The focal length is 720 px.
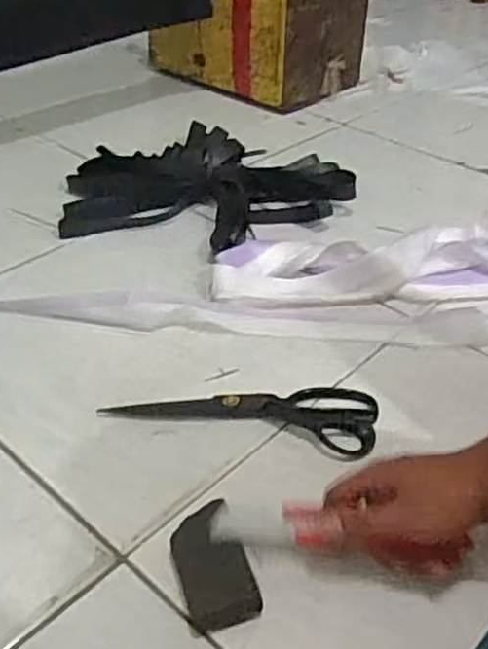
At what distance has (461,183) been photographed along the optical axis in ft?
3.375

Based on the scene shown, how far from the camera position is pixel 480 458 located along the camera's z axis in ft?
1.577

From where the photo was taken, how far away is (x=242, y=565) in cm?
51.6

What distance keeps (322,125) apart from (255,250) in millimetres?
472

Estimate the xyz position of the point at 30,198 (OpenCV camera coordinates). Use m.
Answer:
(-0.274, -0.166, 0.932)

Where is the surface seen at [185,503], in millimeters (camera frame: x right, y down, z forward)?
(-45, 139, 573)

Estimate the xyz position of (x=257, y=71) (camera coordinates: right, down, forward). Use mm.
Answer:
(25, -431, 1192)

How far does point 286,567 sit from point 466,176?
727 millimetres

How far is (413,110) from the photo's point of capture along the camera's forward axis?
1.300 m

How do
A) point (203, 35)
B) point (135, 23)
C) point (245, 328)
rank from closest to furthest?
point (245, 328)
point (135, 23)
point (203, 35)

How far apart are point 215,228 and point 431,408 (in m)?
0.384

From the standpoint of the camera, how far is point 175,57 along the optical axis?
1278mm

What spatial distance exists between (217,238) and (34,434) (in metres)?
0.368

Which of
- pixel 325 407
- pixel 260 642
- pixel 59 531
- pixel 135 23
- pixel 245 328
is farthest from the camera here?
pixel 135 23

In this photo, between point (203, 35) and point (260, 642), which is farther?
point (203, 35)

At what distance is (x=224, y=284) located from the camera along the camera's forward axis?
0.771 meters

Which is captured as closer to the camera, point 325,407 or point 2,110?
point 325,407

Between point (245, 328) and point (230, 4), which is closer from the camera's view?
point (245, 328)

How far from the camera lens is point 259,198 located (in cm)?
95.1

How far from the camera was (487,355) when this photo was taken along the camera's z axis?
2.364 ft

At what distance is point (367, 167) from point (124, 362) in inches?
19.36

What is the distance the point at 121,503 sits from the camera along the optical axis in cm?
57.3

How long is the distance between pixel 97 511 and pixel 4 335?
0.790ft
